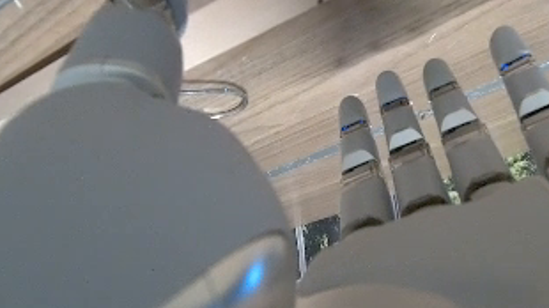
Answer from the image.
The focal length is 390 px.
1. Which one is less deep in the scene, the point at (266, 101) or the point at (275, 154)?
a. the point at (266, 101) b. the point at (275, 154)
a
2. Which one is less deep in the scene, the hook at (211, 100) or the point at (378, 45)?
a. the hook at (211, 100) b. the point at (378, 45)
b
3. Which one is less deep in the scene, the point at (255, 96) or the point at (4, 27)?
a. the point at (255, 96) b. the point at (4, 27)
b
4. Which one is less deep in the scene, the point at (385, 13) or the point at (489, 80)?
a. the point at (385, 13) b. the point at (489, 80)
a
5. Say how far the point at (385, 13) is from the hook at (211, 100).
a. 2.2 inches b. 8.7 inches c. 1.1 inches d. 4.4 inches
d
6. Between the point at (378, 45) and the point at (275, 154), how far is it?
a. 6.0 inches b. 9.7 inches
a
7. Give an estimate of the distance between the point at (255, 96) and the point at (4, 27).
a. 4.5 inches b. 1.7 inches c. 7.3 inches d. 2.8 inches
a
